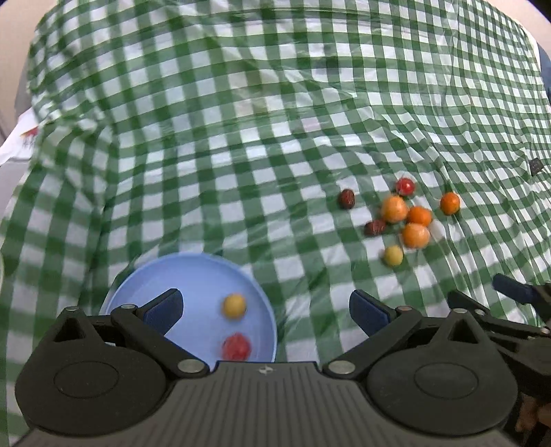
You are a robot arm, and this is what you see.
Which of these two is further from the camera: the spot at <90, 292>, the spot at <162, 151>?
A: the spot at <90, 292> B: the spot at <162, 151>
B: the spot at <162, 151>
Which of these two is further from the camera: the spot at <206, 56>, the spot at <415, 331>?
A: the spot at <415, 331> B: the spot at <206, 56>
B: the spot at <206, 56>
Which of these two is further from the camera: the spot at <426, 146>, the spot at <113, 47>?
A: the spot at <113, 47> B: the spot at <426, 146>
B: the spot at <426, 146>
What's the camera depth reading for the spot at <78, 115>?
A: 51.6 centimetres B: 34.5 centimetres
B: 34.5 centimetres
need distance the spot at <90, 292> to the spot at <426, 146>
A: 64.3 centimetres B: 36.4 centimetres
A: 64.3 centimetres
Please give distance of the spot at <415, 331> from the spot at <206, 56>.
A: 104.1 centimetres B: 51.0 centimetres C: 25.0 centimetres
B: 51.0 centimetres
